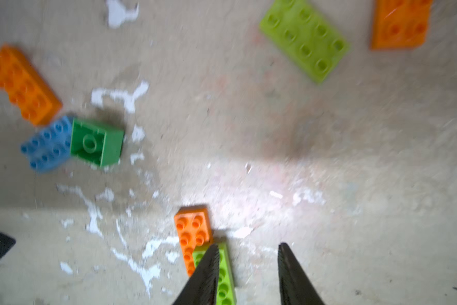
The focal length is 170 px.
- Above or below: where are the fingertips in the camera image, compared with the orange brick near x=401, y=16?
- below
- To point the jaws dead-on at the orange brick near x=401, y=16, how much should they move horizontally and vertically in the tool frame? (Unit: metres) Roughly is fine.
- right 0.11 m / up 0.11 m
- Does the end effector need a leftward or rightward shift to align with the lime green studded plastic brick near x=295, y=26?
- right
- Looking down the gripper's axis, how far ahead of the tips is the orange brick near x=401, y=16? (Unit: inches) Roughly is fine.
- about 3 in
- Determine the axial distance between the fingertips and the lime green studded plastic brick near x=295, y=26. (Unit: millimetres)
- about 93 mm
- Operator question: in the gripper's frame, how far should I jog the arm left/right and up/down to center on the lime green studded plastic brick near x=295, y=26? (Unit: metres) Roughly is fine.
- right 0.03 m / up 0.11 m
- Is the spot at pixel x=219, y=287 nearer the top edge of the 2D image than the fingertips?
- no
